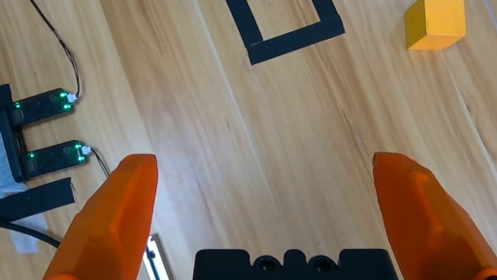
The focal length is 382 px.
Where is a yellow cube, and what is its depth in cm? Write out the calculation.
Pixel: (435, 22)
Opposite edges: (404, 22), (466, 22)
Apparent span = 466 − 404 = 62 px
Real span ≈ 5.7 cm
Distance = focal length × real span / apparent span = 382 × 5.7 / 62 = 35.1 cm
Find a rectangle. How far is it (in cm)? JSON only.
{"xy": [295, 40], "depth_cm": 38.4}
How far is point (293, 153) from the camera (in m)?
0.372
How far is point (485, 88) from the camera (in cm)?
38.6
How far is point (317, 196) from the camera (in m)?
0.368
